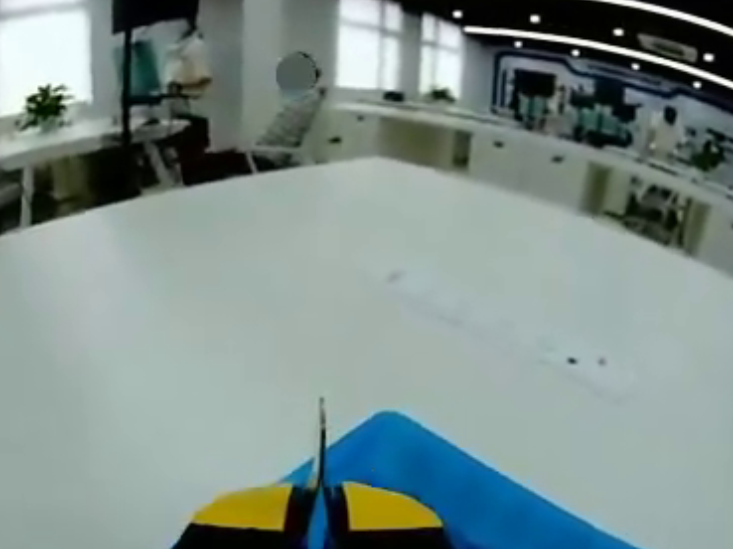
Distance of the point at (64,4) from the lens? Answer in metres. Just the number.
2.672

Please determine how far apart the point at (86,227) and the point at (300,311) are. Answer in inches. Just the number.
15.1

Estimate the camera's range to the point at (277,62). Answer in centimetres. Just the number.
347.8

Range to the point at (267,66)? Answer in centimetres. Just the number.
355.6

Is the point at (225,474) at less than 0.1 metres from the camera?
no

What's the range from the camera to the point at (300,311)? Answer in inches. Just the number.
14.4

